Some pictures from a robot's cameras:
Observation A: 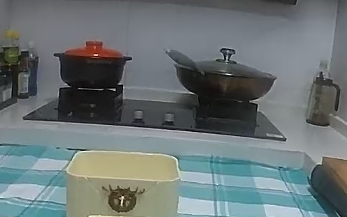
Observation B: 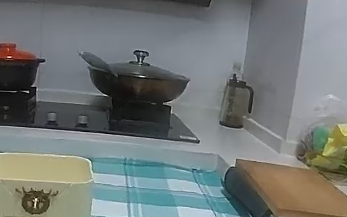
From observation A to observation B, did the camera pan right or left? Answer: right
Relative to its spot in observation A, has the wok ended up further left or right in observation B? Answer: left
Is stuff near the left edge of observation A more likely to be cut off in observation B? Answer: yes
